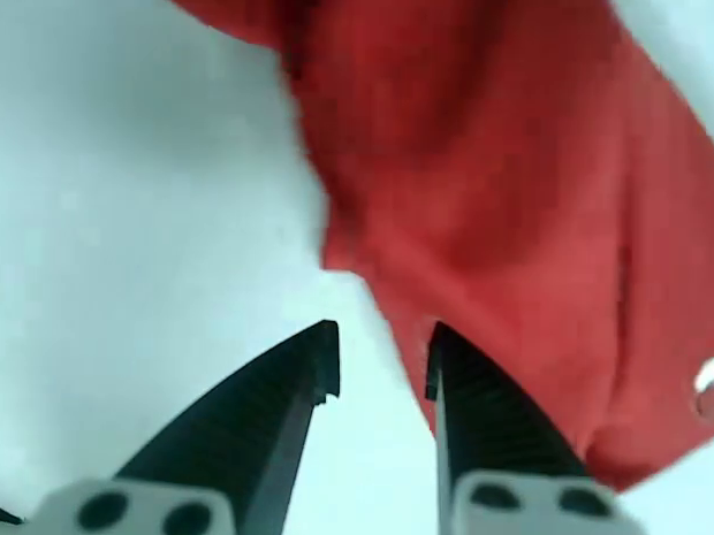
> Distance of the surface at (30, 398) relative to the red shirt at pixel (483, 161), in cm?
18.3 cm
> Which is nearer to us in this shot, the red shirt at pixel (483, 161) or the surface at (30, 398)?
the red shirt at pixel (483, 161)
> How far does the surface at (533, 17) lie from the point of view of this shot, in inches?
5.2 in
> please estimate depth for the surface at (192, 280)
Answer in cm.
17.2 cm
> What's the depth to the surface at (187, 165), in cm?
15.4 cm
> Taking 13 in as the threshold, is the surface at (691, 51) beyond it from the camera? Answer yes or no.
no
